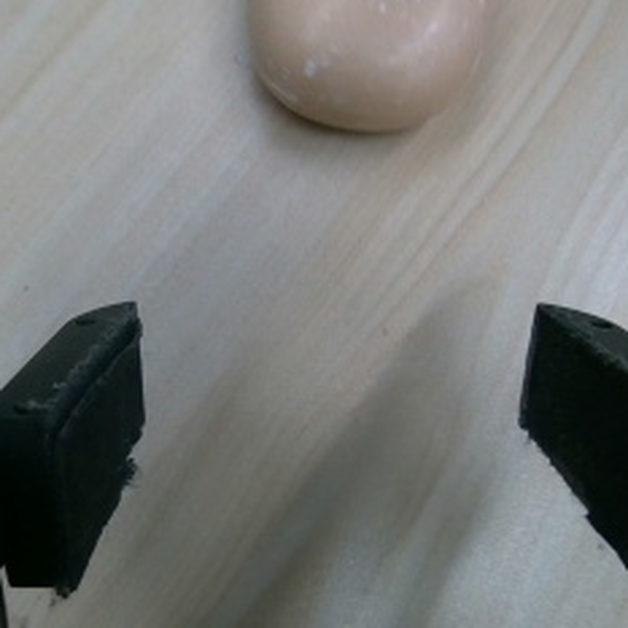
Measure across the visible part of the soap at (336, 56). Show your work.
Real size: about 4.8 cm
Edges: (254, 56), (481, 56)
Apparent size = 481 - 254 = 227 px
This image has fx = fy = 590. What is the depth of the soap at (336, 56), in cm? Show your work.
Distance = focal length * real size / apparent size = 590 * 4.8 / 227 = 12.5 cm
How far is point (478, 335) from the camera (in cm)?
12.8
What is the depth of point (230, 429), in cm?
12.5
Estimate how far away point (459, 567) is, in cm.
12.0
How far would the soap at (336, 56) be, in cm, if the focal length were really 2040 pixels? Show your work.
Distance = focal length * real size / apparent size = 2040 * 4.8 / 227 = 43.1 cm
